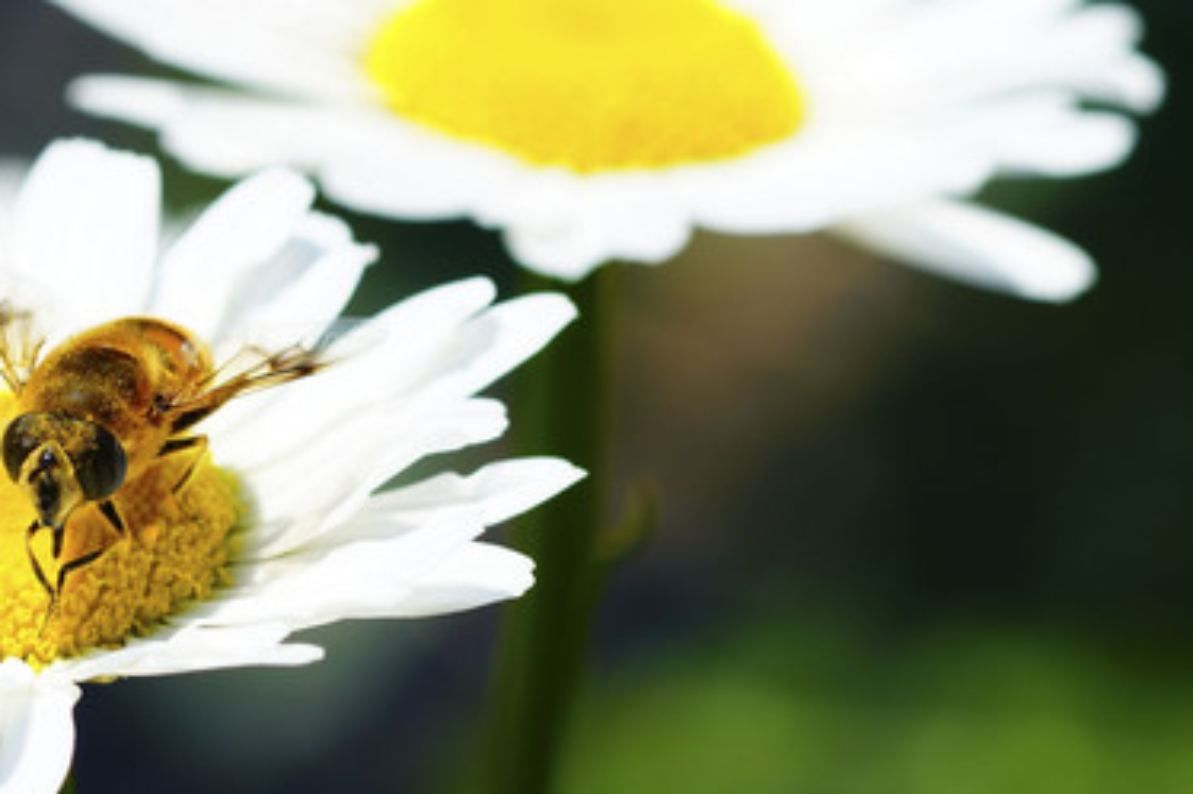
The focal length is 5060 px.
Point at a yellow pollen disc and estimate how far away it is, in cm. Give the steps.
Pixel: (585, 68)
Endpoints: (371, 46), (805, 97)
Span in pixels = √((805 − 371)² + (97 − 46)²) = 437 px
Actual span ≈ 2.2 cm
Distance = focal length × actual span / span in pixels = 5060 × 2.2 / 437 = 25.5 cm
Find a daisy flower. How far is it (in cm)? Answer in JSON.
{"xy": [610, 20], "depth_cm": 25.7}
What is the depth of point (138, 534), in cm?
22.4
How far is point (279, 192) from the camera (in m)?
0.231
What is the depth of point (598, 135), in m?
0.245
